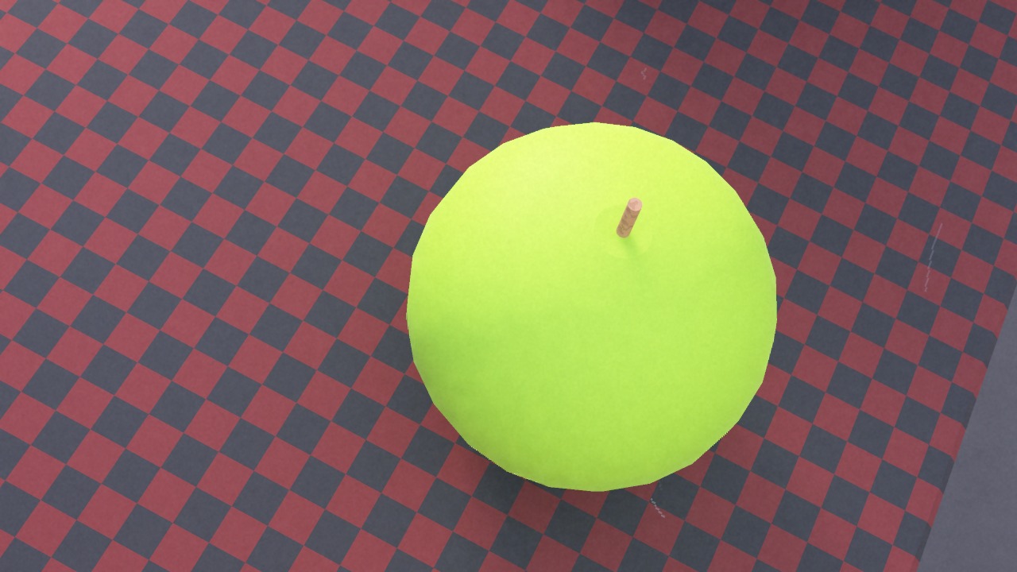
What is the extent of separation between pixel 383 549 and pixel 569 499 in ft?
0.134

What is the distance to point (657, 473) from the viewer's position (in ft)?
0.740

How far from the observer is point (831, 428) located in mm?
272

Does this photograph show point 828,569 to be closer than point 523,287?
No

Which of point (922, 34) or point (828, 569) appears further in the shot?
point (922, 34)

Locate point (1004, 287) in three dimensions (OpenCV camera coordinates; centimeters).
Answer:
(12.0, 0.0, 29.2)

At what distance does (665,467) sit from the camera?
224 millimetres

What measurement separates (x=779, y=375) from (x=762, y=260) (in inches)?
2.35

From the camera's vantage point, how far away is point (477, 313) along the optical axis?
0.697 ft

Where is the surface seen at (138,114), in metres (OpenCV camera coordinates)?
(-0.087, -0.040, 0.285)

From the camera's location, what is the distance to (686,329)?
20.9cm

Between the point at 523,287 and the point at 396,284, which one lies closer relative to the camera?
the point at 523,287

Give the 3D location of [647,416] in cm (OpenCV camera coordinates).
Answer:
(2.4, 2.3, 21.1)

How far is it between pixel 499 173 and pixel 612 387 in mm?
45

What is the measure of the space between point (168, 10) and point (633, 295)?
6.12 inches

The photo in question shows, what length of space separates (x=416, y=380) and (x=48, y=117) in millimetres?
108

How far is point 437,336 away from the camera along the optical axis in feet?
0.722

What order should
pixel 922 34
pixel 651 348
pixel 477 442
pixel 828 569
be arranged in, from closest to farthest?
pixel 651 348
pixel 477 442
pixel 828 569
pixel 922 34

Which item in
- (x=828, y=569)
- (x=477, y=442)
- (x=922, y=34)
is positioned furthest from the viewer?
(x=922, y=34)

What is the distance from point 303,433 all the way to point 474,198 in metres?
0.071

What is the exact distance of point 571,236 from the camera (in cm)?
21.0

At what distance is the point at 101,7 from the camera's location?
296 mm

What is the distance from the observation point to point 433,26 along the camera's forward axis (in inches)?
12.00
